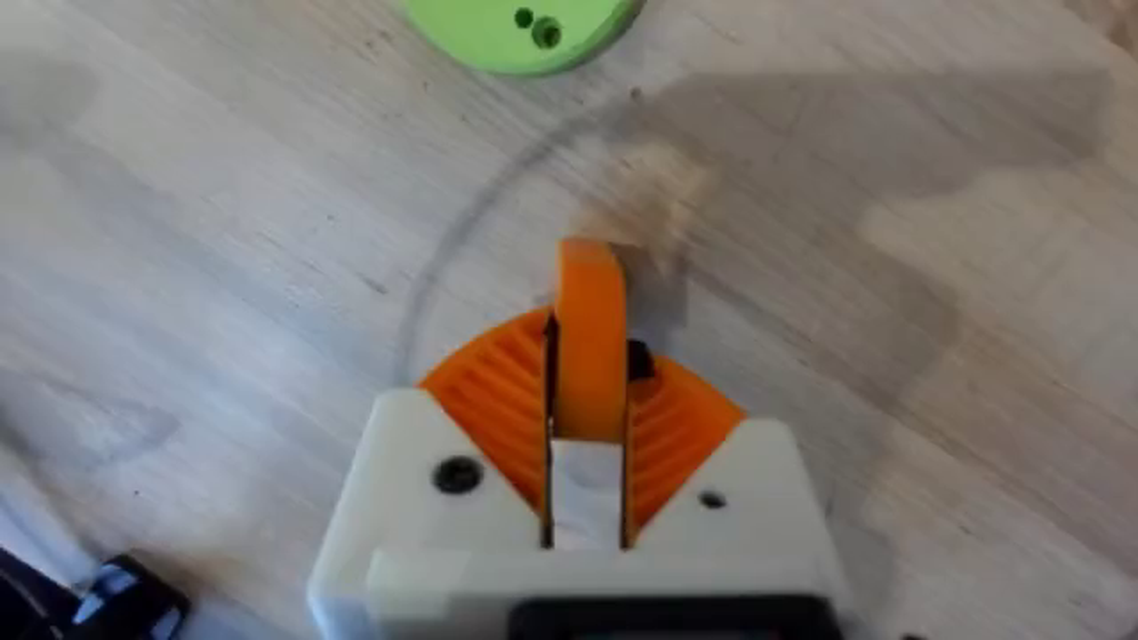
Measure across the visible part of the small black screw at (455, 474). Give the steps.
Physical size ≈ 1.0 cm
Edges: (434, 474), (482, 474)
Apparent size = 482 - 434 = 48 px
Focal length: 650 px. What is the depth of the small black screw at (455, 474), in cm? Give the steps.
Depth = focal length * physical size / apparent size = 650 * 1.0 / 48 = 13.5 cm
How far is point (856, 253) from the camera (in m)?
0.23
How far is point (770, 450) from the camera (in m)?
0.16
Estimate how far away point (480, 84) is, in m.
0.24
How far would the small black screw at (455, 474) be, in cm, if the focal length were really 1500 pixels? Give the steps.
Depth = focal length * physical size / apparent size = 1500 * 1.0 / 48 = 31.2 cm
